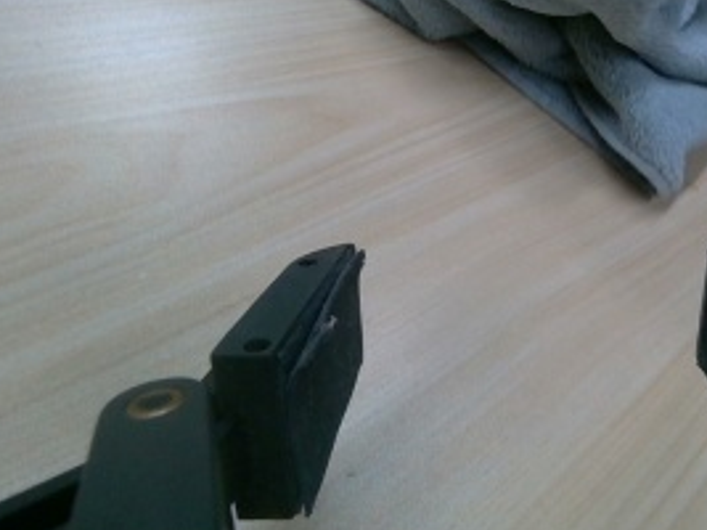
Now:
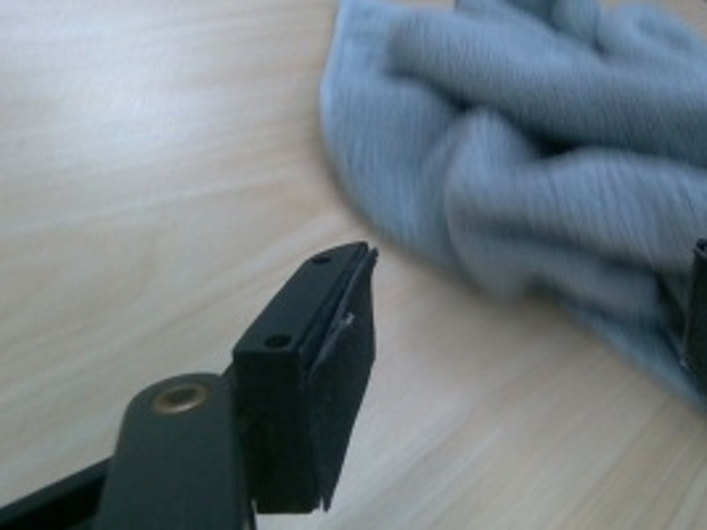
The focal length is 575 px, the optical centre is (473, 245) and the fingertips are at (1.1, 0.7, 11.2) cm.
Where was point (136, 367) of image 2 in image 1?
[161, 263]
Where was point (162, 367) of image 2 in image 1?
[188, 265]
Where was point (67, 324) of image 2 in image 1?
[90, 220]
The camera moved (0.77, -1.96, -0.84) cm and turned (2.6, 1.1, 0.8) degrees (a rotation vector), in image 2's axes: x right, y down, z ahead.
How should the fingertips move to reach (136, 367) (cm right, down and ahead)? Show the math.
Same point in image 1: (161, 263)
Lens distortion: small
Without the rotation = (161, 263) rotated by (-2.6, -1.1, -0.8) degrees = (146, 294)
Parallax in y = 294 - 367 = -73 px
Pixels from centre = 294 - 245 = 49 px
Depth = (focal length * move down - pixels from centre * move ahead) / parallax = (575 * (-1.96) - 49 * (-0.84)) / (-73) = (-1127 - (-41.16)) / (-73) = -1085.84 / (-73) = 14.9 cm
Right of the camera = (x - centre x) * depth / focal length = (136 - 473) * 14.9 / 575 = -8.7 cm
Down from the camera = (y - centre y) * depth / focal length = (367 - 245) * 14.9 / 575 = 3.2 cm
From the fingertips = (right, down, depth) - fingertips = (-8.7, 3.2, 14.9) - (1.1, 0.7, 11.2) = (-9.8, 2.5, 3.7) cm
Would the fingertips close on that exact spot? no
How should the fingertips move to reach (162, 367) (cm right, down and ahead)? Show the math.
Same point in image 1: (188, 265)
Lens distortion: small
Without the rotation = (188, 265) rotated by (-2.6, -1.1, -0.8) degrees = (174, 296)
Parallax in y = 296 - 367 = -71 px
Pixels from centre = 296 - 245 = 51 px
Depth = (focal length * move down - pixels from centre * move ahead) / parallax = (575 * (-1.96) - 51 * (-0.84)) / (-71) = (-1127 - (-42.84)) / (-71) = -1084.16 / (-71) = 15.3 cm
Right of the camera = (x - centre x) * depth / focal length = (162 - 473) * 15.3 / 575 = -8.3 cm
Down from the camera = (y - centre y) * depth / focal length = (367 - 245) * 15.3 / 575 = 3.2 cm
From the fingertips = (right, down, depth) - fingertips = (-8.3, 3.2, 15.3) - (1.1, 0.7, 11.2) = (-9.4, 2.5, 4.1) cm
Would the fingertips close on that exact spot? no
